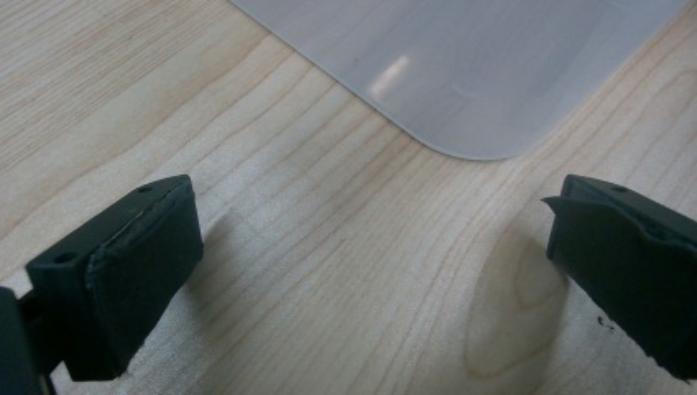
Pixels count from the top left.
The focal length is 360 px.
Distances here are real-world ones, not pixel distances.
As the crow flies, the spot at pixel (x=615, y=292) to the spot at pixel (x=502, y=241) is 1.2 inches.
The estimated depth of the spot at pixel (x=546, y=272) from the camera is 3.7 inches.
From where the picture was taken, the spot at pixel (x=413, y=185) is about 4.0 inches away.
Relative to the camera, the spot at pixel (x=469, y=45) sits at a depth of 4.8 inches.
